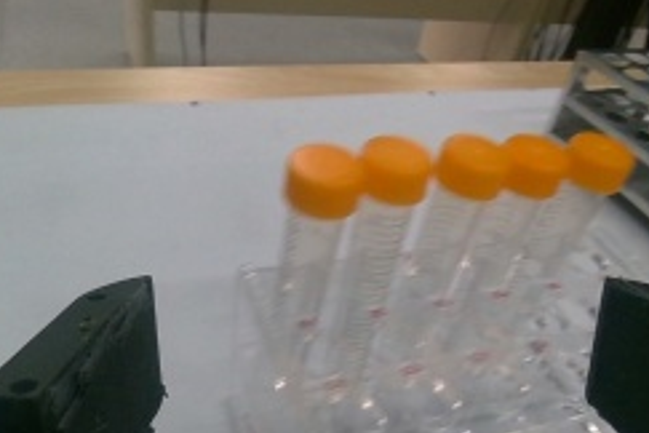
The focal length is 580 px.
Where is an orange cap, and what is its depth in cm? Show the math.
Position in the image: (324, 169)
Endpoints: (287, 181), (361, 181)
Apparent size = 361 − 287 = 74 px
Physical size ≈ 1.9 cm
Depth = focal length × physical size ÷ apparent size = 580 × 1.9 ÷ 74 = 14.9 cm
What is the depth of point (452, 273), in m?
0.207
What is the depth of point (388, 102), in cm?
46.3
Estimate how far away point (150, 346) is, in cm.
8.8
